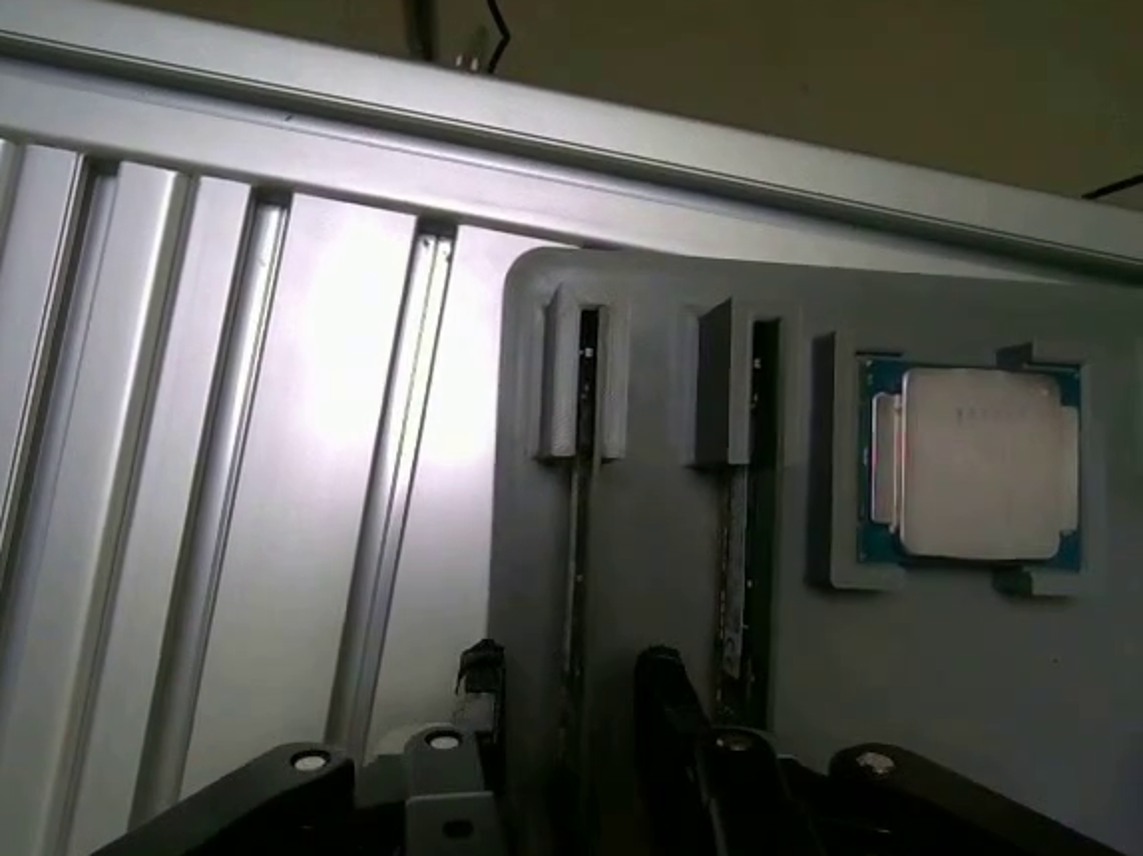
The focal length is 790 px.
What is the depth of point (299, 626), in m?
0.182
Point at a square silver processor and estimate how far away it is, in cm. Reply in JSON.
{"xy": [976, 450], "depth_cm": 17.7}
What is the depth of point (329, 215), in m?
0.190
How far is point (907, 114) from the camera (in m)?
1.133
